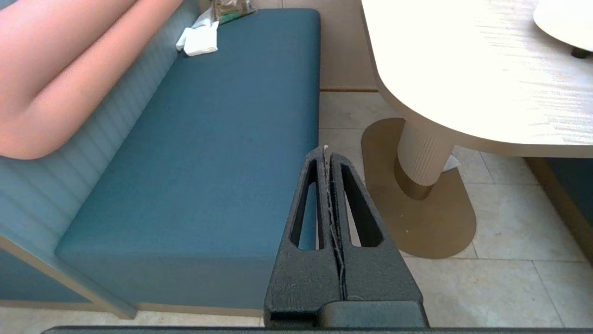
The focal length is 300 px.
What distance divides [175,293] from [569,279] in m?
1.20

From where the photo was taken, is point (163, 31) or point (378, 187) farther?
point (378, 187)

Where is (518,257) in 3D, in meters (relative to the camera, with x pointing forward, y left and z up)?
(1.022, -0.751, -0.295)

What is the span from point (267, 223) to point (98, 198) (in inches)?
14.38

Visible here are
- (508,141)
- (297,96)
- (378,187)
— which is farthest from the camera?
(378,187)

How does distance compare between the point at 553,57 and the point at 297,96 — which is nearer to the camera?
the point at 553,57

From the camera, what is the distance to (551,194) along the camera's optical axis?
1.18 metres

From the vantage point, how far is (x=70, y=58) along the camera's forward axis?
0.55m

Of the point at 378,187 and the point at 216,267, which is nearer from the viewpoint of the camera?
the point at 216,267

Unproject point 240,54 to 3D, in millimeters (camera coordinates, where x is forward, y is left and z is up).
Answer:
(1024, 196, 396)

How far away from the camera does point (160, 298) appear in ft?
2.50

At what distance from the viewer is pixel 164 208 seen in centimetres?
60.8

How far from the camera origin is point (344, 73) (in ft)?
5.17

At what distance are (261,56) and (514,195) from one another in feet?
3.61

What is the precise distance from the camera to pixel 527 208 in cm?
114.4

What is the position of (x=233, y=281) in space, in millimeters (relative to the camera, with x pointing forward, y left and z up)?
(635, 136, -232)

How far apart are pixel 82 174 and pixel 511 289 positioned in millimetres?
1233

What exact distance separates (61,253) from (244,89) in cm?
58.7

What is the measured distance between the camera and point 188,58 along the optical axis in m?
1.02

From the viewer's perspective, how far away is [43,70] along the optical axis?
50.0cm

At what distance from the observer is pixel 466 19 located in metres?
0.55

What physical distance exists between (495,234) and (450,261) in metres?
0.22

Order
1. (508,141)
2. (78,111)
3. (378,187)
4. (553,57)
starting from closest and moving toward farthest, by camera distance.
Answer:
(508,141) < (553,57) < (78,111) < (378,187)
